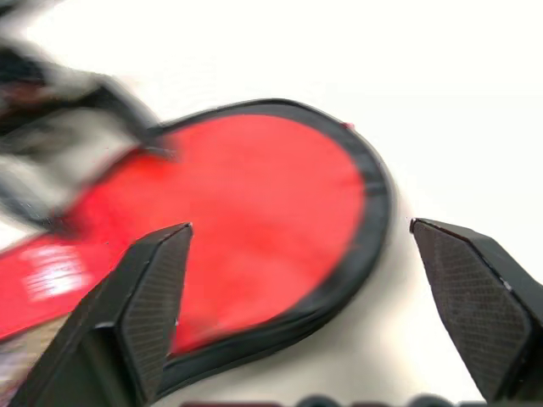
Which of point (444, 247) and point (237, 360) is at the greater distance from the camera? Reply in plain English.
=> Point (237, 360) is more distant.
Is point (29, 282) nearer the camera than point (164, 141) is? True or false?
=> true
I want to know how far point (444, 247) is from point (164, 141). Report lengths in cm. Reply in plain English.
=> It's about 19.1 cm.
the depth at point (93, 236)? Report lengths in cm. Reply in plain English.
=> Around 19.3 cm.
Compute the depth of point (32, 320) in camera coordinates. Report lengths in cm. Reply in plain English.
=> Estimated at 16.6 cm.
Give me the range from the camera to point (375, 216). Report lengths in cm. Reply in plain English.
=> Approximately 19.0 cm.
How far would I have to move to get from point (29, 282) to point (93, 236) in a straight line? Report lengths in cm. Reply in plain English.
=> I'd say 3.9 cm.
